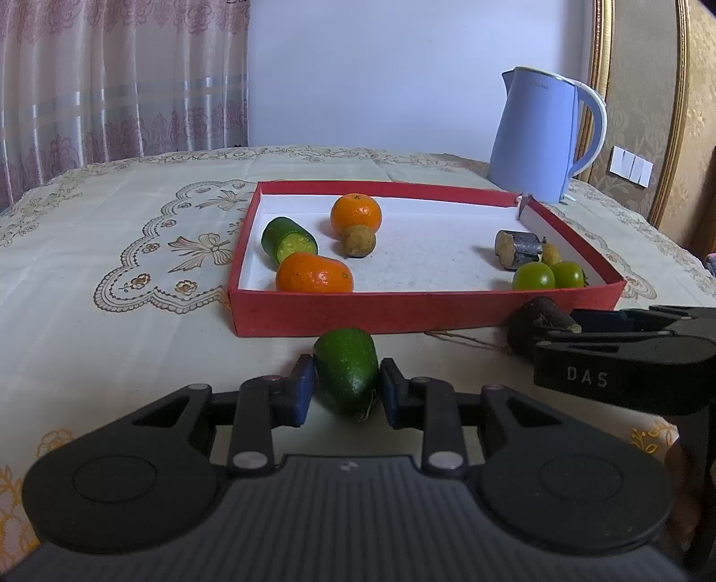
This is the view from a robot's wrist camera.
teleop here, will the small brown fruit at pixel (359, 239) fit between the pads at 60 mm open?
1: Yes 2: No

1

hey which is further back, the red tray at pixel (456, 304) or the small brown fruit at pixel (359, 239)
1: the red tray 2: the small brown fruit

2

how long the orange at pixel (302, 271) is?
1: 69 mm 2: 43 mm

2

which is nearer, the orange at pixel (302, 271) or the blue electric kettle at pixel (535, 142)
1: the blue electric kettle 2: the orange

2

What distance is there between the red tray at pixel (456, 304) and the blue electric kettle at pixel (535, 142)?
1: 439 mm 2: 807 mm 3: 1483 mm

1

